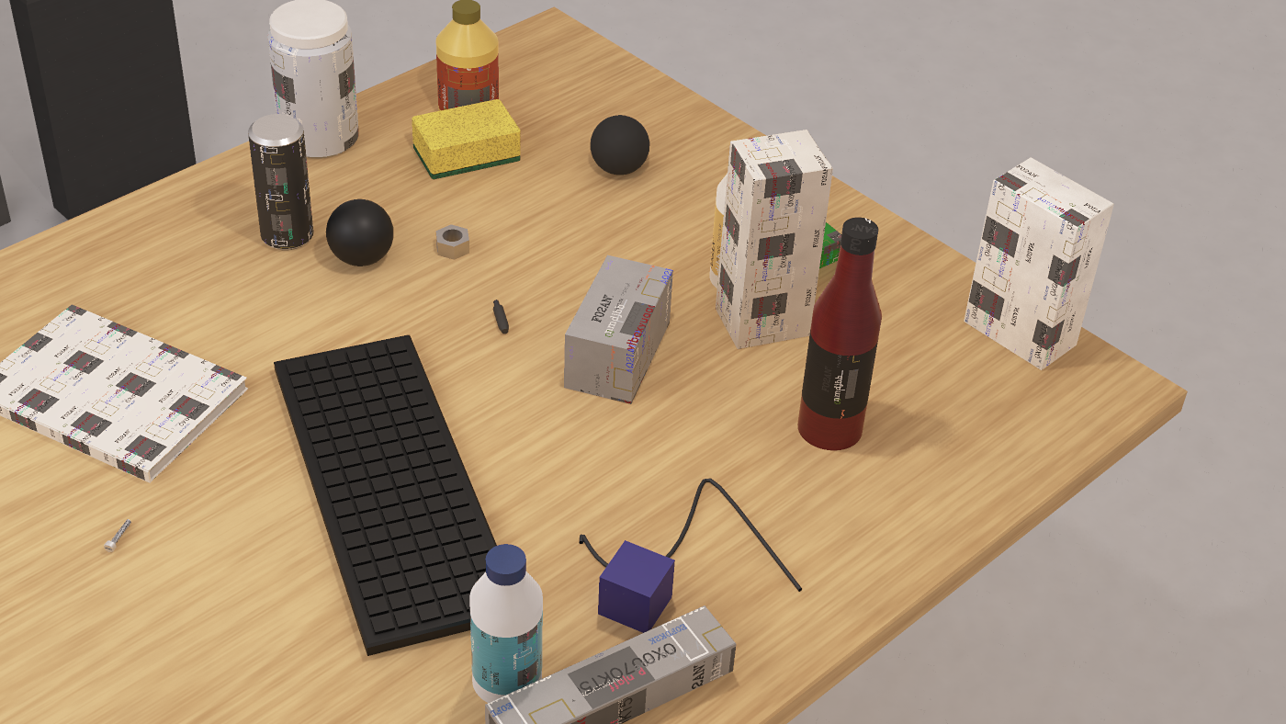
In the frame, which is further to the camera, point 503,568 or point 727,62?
point 727,62

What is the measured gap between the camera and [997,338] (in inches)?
69.81

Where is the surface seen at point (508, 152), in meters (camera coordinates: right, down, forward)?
(-0.144, -0.224, 1.954)

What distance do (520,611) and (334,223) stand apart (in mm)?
574

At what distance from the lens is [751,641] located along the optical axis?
1483 mm

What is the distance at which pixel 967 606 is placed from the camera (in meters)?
2.50

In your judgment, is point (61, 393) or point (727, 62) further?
point (727, 62)

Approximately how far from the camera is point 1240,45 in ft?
11.93

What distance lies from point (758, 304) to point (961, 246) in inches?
57.35

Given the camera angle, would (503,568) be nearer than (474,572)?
Yes

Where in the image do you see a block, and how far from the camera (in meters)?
(636, 587), 1.460 meters

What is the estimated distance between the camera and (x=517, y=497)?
1593 millimetres

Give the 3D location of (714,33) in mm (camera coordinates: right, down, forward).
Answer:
(140, -647, 3585)

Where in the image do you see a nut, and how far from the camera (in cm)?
(452,242), 183.1 cm

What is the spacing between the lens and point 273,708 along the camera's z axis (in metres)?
1.41

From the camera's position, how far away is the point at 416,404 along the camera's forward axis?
64.98 inches

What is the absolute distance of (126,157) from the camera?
3.05 meters

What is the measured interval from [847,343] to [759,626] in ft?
0.84

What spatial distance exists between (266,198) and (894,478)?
2.202 ft
